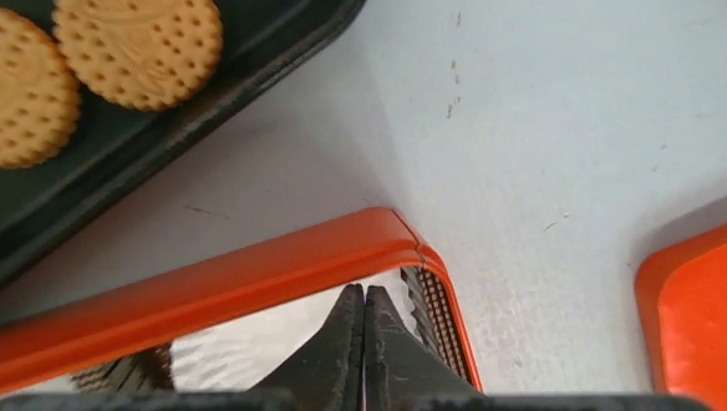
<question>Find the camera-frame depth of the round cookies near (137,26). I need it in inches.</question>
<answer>6.5 inches.</answer>
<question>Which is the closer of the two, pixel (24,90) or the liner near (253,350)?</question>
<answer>Pixel (24,90).</answer>
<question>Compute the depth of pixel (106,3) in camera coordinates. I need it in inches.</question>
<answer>6.4 inches.</answer>
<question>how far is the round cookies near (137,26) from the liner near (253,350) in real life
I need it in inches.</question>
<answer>4.6 inches.</answer>
